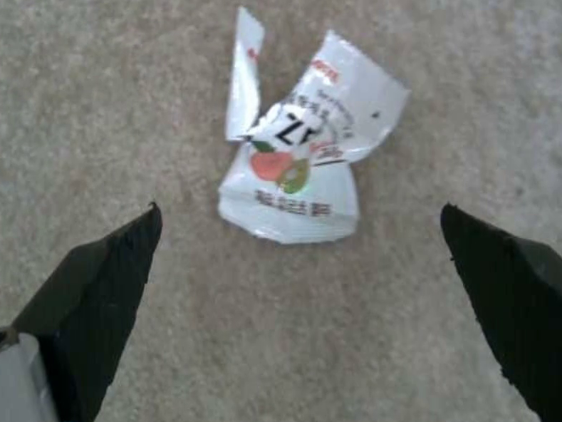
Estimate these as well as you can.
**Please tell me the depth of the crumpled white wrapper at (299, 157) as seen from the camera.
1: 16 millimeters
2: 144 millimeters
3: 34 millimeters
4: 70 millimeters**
2

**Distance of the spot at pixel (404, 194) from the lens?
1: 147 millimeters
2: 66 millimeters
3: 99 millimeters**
1

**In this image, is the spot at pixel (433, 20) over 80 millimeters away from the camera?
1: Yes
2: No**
1

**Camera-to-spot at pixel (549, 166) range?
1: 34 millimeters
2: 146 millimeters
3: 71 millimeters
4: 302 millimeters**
2

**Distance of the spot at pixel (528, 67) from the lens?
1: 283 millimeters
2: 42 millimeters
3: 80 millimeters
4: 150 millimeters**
4

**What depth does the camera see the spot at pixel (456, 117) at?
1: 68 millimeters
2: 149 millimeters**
2

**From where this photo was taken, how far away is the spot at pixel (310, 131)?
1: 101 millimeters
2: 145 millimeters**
2

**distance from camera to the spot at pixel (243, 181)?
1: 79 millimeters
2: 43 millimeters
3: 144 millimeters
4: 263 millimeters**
3

